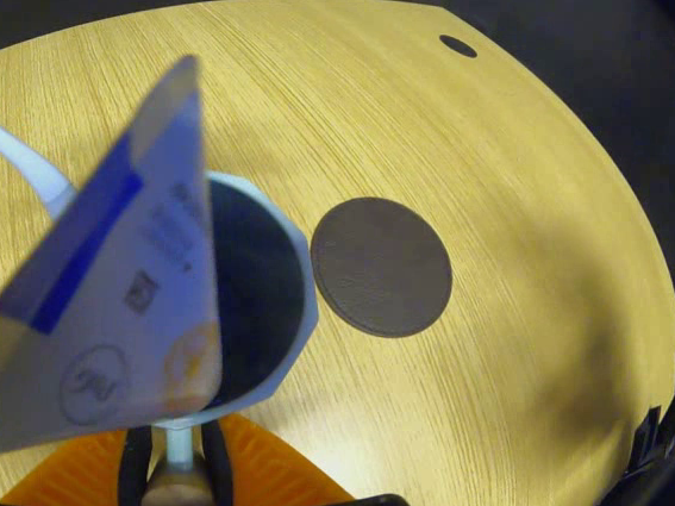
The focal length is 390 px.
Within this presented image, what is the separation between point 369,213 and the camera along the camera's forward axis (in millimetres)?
249

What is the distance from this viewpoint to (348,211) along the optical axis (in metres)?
0.245

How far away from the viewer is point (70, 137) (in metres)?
0.203

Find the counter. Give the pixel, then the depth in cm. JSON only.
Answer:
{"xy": [352, 430], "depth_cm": 19.2}

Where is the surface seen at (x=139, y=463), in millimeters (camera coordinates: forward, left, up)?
(80, 48, -68)

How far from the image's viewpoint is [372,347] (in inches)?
8.43

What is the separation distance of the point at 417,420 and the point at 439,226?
5.64 inches

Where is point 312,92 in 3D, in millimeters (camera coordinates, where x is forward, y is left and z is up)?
(287, 10, 146)

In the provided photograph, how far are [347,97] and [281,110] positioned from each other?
6.4cm

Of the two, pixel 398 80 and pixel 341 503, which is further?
pixel 398 80

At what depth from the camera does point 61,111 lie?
21.0cm

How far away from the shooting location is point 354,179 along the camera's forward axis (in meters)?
0.259

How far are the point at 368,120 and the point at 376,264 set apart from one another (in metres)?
0.136

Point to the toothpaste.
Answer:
(102,298)

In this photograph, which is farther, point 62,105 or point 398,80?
point 398,80

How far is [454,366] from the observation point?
8.90 inches

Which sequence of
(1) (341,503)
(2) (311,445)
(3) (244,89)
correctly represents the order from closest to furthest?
(1) (341,503)
(2) (311,445)
(3) (244,89)

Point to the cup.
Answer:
[287,298]

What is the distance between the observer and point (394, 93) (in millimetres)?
320

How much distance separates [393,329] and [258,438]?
13.0cm
